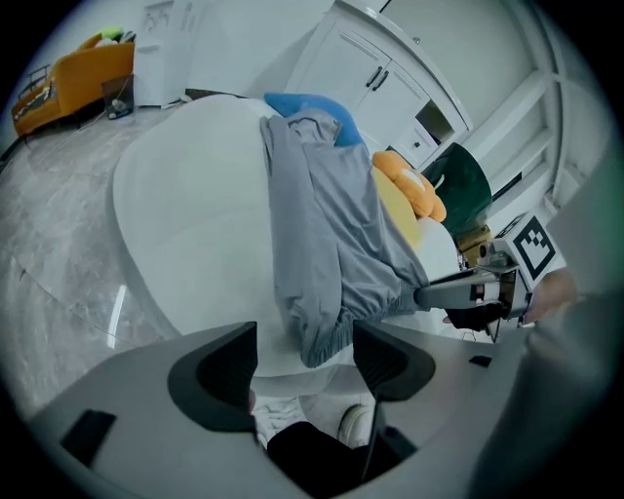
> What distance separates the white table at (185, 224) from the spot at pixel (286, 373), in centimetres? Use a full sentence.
The spot at pixel (286, 373) lies at a distance from the white table at (185, 224) of about 15.8cm.
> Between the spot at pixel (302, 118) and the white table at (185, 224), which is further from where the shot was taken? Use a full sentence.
Looking at the white table at (185, 224) and the spot at pixel (302, 118), the one further back is the spot at pixel (302, 118).
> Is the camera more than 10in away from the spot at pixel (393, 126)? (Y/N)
Y
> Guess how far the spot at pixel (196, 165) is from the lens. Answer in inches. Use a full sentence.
The spot at pixel (196, 165) sits 5.1in from the camera.
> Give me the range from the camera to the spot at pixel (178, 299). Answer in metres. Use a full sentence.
The camera sees the spot at pixel (178, 299) at a depth of 0.086m.
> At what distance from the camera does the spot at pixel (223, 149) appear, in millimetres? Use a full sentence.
Along the camera's viewing axis, the spot at pixel (223, 149) is 158mm out.
